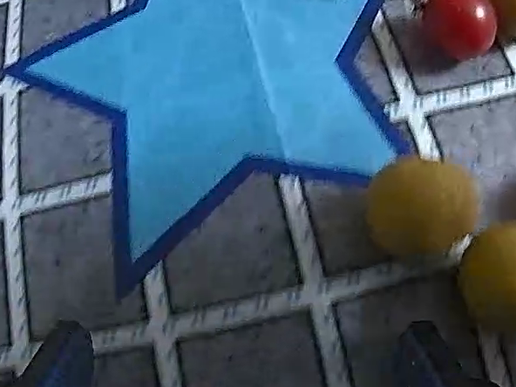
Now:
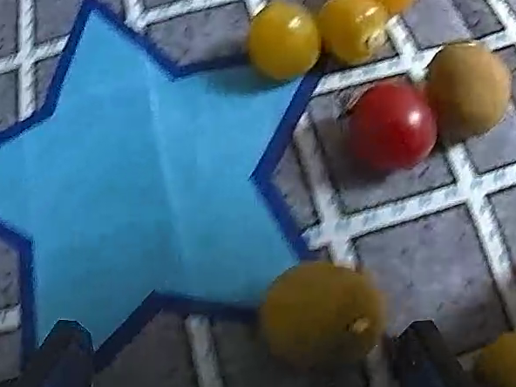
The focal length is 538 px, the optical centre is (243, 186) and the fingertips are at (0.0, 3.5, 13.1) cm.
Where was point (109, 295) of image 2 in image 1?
[202, 160]
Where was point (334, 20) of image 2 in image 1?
out of view
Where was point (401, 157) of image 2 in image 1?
[468, 47]
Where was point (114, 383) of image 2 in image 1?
[207, 239]
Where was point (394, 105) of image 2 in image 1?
[461, 1]
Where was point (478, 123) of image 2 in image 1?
out of view
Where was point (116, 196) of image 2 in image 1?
[207, 76]
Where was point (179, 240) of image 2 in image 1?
[271, 111]
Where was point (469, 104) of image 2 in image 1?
out of view
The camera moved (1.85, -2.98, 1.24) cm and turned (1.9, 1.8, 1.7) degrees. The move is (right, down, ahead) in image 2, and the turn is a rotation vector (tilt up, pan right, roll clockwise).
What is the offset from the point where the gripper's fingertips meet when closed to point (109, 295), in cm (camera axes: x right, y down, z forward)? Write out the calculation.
Match in image 1: (202, 160)
Lens distortion: small
Corrected for the turn = (202, 160) rotated by (-1.9, -1.8, -1.7) degrees = (185, 179)
Shift in y = 179 − 295 = -116 px
Pixels from centre = 179 − 186 = -7 px
Depth = (focal length × move down − pixels from centre × move ahead) ÷ shift = (538 × (-2.98) − (-7) × 1.24) ÷ (-116) = (-1603.24 − (-8.68)) ÷ (-116) = -1594.56 ÷ (-116) = 13.7 cm
Right of the camera ≈ -3.5 cm
Down from the camera ≈ 2.9 cm
From the fingertips = (right, down, depth) − fingertips = (-3.5, 2.9, 13.7) − (0.0, 3.5, 13.1) = (-3.5, -0.6, 0.6) cm
Between the fingers? maybe
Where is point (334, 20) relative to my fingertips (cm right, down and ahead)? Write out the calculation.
Match in image 1: out of view, so can't triangulate
Estimated depth ≈ 14.2 cm
Right of the camera ≈ 2.5 cm
Down from the camera ≈ -4.6 cm
From the fingertips = (right, down, depth) − fingertips = (2.5, -4.6, 14.2) − (0.0, 3.5, 13.1) = (2.5, -8.1, 1.1) cm
Between the fingers? no
